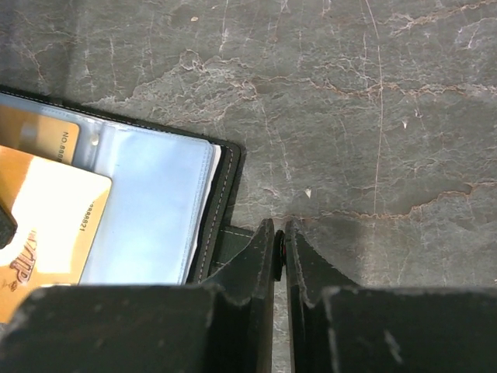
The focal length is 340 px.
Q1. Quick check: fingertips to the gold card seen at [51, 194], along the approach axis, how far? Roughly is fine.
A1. 0.02 m

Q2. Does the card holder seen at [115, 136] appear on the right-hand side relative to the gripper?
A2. nope

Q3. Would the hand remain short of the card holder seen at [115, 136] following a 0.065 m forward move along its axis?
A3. nope

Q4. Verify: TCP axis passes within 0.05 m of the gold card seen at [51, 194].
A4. nope

